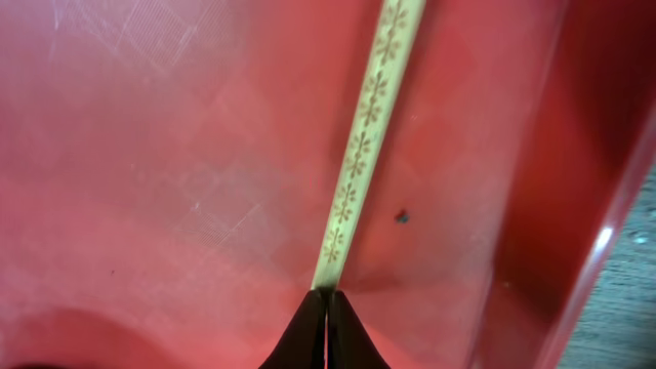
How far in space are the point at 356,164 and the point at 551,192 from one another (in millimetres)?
46

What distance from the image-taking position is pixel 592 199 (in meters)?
0.075

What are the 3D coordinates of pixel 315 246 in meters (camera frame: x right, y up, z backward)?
(-0.003, -0.019, -0.098)

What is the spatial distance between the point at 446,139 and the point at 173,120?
2.67 inches

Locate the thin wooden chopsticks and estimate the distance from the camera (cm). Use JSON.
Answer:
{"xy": [358, 154], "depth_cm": 8.0}

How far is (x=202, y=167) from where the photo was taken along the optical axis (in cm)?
9.1

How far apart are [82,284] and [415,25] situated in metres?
0.137

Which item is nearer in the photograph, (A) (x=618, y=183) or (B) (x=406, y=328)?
(A) (x=618, y=183)

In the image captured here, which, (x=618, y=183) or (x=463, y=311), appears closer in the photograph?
(x=618, y=183)

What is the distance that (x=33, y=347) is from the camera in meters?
0.144

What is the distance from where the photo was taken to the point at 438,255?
9.1 centimetres

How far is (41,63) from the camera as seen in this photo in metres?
0.083

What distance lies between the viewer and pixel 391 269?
3.74 inches

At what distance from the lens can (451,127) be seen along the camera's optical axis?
0.075 metres

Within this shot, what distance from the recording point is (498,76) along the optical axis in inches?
2.73

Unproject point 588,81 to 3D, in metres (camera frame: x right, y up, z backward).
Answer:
(0.054, 0.021, -0.067)

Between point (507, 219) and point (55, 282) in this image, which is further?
point (55, 282)

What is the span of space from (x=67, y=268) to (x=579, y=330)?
0.173m
